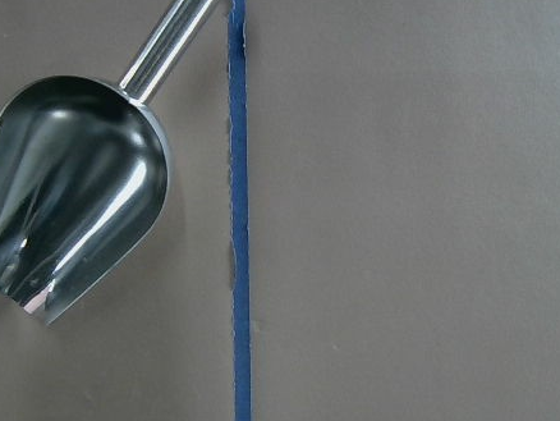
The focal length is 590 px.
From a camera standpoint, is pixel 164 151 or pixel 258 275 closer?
pixel 164 151

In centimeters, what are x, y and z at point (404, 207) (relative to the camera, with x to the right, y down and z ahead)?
(7.4, -0.2, 35.0)

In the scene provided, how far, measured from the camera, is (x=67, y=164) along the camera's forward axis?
1.030 feet

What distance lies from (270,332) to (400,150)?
0.133m

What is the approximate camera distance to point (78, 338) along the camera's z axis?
0.357 metres

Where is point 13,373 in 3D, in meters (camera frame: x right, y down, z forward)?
(-0.163, 0.099, 0.359)

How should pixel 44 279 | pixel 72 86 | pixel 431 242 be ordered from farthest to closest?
1. pixel 431 242
2. pixel 44 279
3. pixel 72 86

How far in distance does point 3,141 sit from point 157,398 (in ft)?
0.576

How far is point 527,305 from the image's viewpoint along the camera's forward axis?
14.08 inches

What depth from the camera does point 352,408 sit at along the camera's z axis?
36.3 centimetres

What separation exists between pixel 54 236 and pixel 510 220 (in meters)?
0.262

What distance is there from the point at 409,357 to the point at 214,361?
119 millimetres

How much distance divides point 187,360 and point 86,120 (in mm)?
154

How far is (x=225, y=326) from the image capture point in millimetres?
357

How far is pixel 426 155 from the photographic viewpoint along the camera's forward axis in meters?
0.347

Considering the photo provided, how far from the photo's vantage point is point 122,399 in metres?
0.362

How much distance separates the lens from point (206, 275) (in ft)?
1.161

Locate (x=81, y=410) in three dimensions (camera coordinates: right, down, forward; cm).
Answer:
(-12.2, 12.2, 36.2)

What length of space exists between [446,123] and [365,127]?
0.048m

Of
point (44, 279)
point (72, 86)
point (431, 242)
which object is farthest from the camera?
point (431, 242)

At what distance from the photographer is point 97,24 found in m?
0.337

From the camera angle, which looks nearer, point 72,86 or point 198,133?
point 72,86
